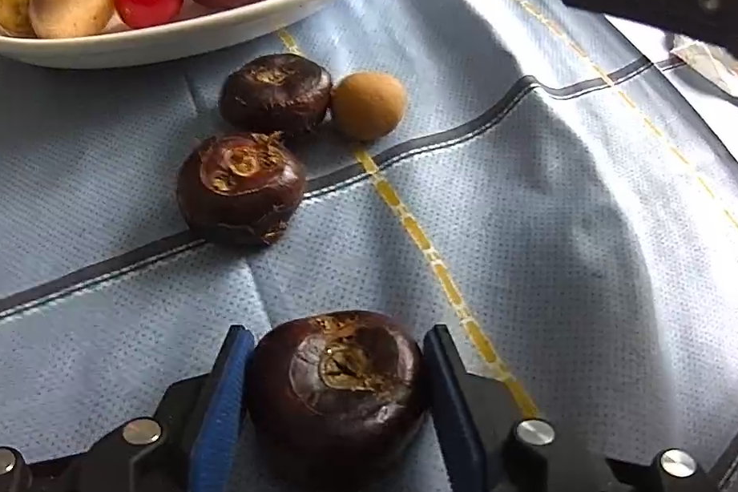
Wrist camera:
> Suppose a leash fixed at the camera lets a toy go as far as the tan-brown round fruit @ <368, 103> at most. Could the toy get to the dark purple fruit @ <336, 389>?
yes
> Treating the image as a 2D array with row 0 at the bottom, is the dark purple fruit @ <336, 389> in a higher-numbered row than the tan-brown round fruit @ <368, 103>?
no
